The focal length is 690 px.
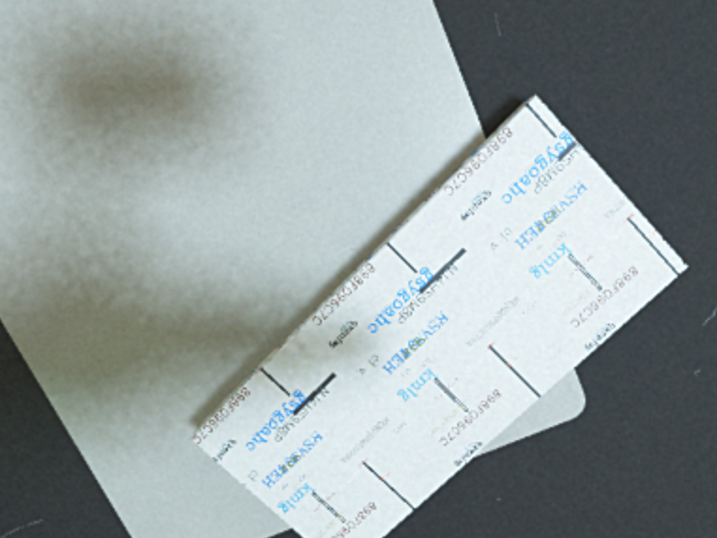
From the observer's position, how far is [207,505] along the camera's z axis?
1.285 ft

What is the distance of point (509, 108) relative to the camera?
1.131 feet

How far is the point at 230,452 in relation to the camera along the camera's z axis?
1.162 feet

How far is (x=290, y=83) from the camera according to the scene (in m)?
0.35

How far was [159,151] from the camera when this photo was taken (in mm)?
361

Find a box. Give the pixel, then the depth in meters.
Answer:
(441, 337), 0.335 meters

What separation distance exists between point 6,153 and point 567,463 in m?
0.33

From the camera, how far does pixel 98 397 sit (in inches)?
15.19

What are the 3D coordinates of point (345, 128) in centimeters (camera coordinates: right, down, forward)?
(-0.6, -6.8, 35.1)

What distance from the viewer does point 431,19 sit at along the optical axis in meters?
0.34

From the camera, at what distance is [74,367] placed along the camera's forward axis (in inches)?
15.12

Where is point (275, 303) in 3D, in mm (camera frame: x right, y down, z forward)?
(-43, 19, 369)
